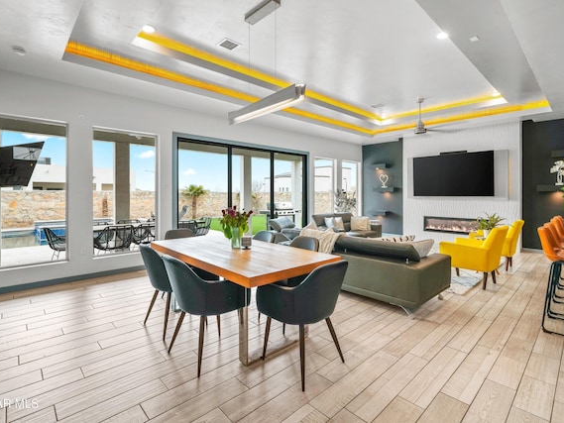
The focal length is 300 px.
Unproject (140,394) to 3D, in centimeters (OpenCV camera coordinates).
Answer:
(-90, 117, 195)

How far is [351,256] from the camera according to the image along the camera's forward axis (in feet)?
11.8

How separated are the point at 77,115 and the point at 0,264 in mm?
2251

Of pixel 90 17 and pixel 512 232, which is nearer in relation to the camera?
pixel 90 17

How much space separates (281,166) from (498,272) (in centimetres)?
491

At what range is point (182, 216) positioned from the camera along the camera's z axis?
5.77m

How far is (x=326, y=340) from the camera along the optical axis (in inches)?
105

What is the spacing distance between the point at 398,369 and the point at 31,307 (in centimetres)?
388

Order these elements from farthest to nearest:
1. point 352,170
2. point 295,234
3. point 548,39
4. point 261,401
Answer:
1. point 352,170
2. point 295,234
3. point 548,39
4. point 261,401

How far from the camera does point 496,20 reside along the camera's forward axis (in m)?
2.95

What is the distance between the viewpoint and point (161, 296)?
3.89 meters

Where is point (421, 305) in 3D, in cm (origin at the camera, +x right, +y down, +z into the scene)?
(158, 106, 340)

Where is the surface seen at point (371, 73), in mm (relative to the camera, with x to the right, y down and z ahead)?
(1399, -2157, 4736)

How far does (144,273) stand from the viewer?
492 centimetres

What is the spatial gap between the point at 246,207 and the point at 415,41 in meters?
4.43

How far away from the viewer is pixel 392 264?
3.21 meters

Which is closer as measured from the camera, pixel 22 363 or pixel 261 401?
pixel 261 401

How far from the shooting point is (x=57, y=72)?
393cm

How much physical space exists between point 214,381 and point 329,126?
20.1 feet

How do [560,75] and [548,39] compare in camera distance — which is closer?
[548,39]

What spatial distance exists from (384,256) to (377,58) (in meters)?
2.75

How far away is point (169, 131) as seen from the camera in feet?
17.7

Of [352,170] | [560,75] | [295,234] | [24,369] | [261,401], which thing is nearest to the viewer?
[261,401]
